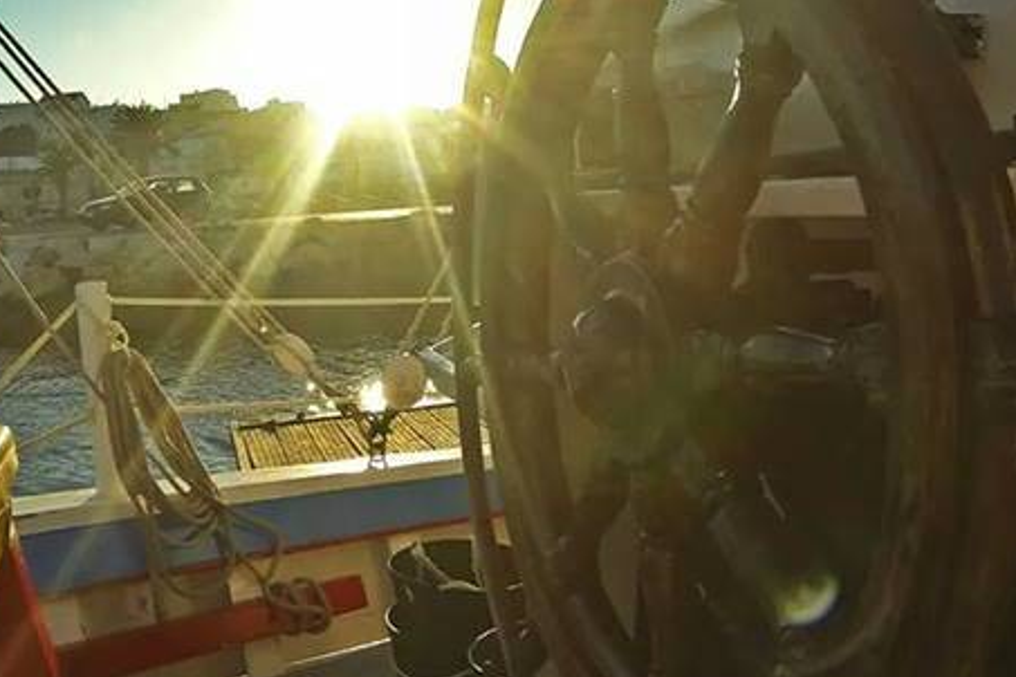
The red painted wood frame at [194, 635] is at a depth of 268.7 centimeters.
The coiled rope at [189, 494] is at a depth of 274.2 centimeters.
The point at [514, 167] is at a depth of 136.4 centimeters.
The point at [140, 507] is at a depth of 272.0 centimeters.
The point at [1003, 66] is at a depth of 171.4 centimeters.
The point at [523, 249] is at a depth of 138.6 centimeters.
